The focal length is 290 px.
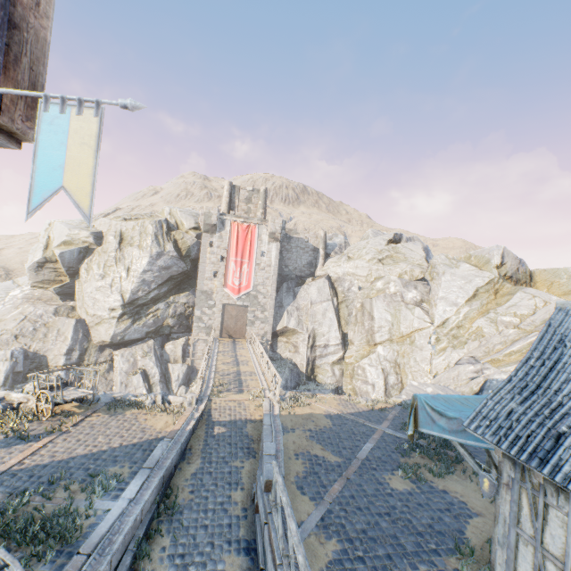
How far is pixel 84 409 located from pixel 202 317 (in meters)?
19.8

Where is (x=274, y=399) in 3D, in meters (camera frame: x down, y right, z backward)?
(6.20, -0.61, -15.55)

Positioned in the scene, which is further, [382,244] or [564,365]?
[382,244]

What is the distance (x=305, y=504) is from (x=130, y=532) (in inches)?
179

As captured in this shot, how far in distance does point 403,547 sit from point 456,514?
2485mm

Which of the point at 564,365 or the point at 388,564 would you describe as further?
the point at 388,564

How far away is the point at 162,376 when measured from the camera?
29.9 m

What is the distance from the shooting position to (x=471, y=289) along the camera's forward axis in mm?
26609

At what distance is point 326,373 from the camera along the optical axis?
103 ft

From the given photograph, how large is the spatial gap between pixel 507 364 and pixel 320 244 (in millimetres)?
23924

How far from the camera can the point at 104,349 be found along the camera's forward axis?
99.9 ft

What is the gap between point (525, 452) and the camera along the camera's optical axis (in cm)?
518

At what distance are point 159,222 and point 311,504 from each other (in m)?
32.3

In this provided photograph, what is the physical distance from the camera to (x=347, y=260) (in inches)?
1443

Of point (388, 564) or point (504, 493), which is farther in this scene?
point (388, 564)

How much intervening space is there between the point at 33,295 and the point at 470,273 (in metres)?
47.0

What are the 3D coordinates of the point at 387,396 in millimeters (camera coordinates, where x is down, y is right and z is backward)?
(10091, 9281, -25938)

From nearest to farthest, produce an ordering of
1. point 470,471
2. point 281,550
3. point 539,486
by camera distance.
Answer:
1. point 539,486
2. point 281,550
3. point 470,471

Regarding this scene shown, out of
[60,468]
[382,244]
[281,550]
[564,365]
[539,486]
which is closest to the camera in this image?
[539,486]

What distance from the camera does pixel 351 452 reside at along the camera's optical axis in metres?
11.3

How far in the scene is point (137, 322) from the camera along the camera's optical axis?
30859mm

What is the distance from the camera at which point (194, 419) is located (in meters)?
12.6

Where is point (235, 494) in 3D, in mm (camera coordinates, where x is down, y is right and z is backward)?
(7128, -1687, -9727)
